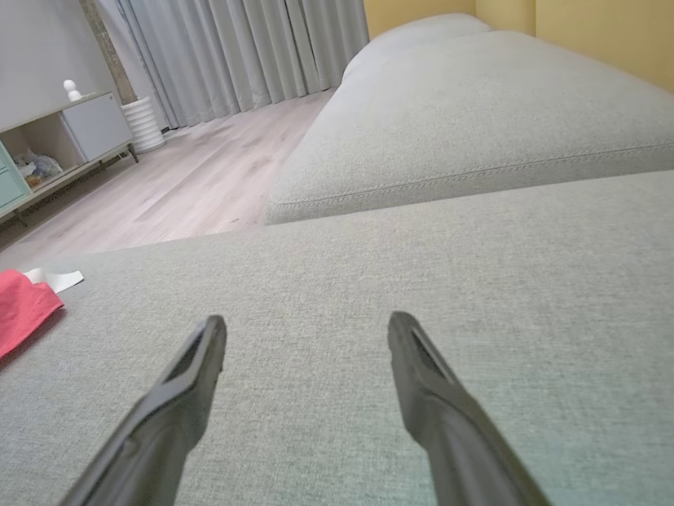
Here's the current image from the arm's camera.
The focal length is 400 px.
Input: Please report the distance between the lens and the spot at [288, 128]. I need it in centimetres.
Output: 255.0 centimetres
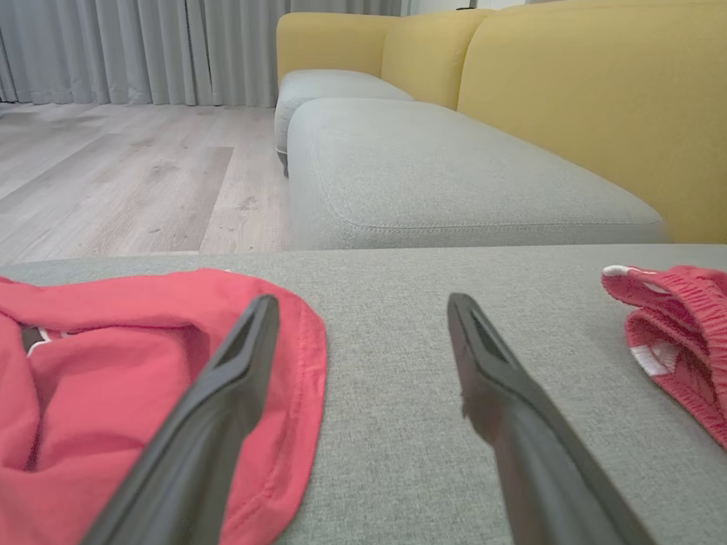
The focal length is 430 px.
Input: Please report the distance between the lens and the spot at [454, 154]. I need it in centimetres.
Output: 75.4 centimetres
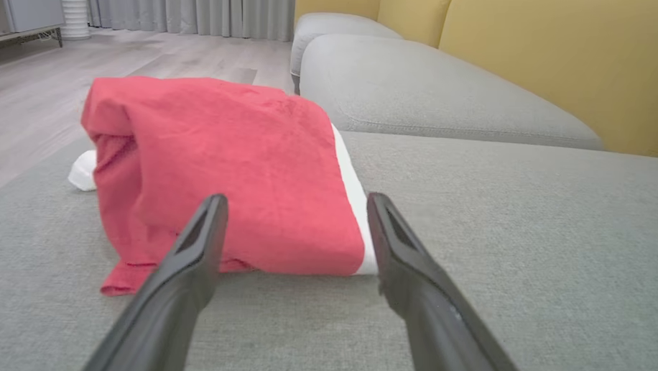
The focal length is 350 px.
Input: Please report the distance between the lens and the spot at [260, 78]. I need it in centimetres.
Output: 208.1 centimetres
